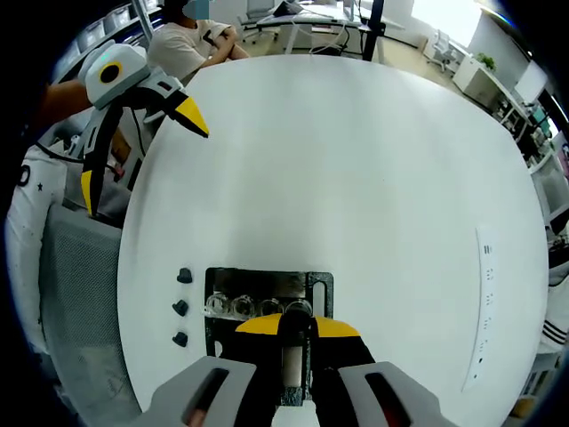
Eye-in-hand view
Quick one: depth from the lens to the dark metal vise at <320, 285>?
about 18.8 centimeters
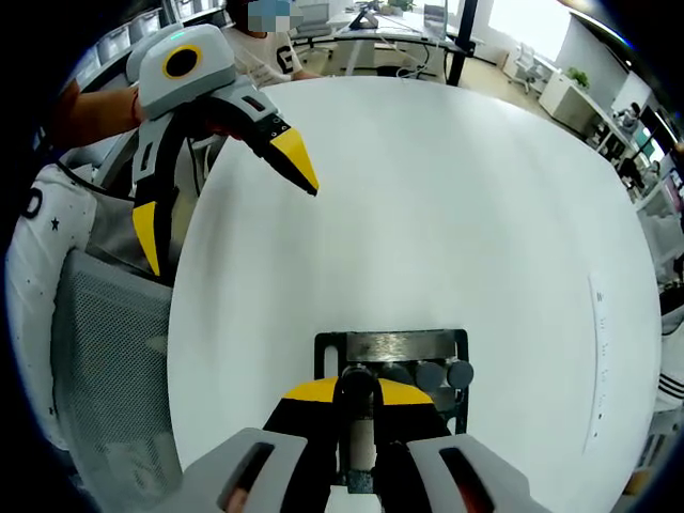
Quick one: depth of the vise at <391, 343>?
about 15.1 centimeters
